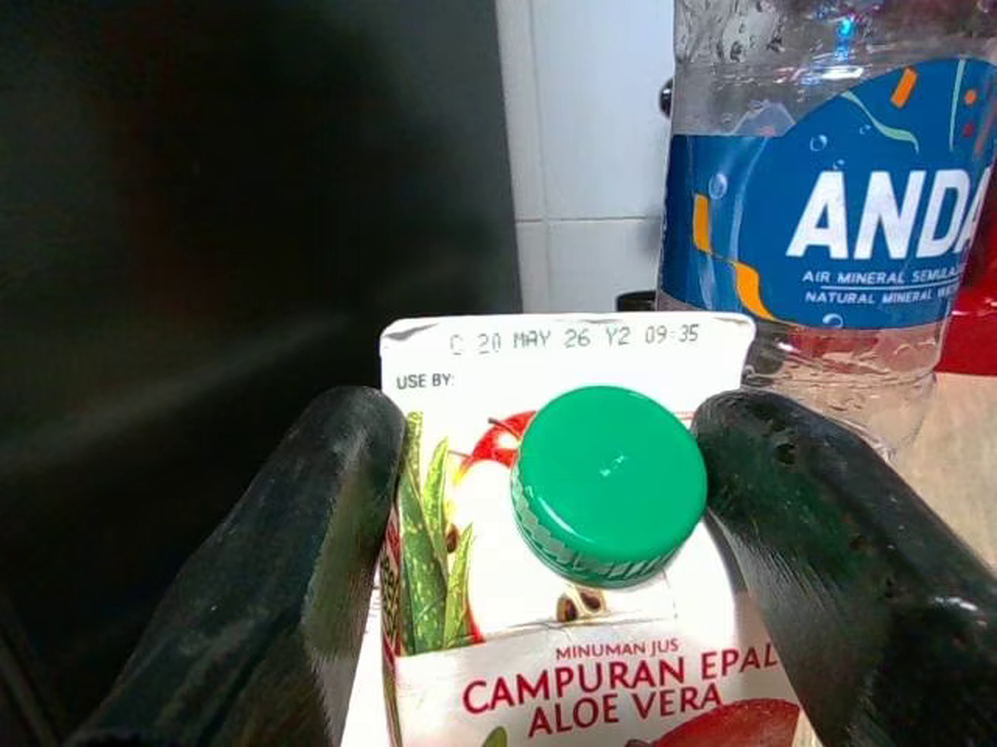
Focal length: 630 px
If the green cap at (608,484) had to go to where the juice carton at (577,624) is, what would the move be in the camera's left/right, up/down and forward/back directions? left by 4 millimetres, down by 21 millimetres, forward by 3 millimetres
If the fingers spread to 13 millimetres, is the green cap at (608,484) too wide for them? yep
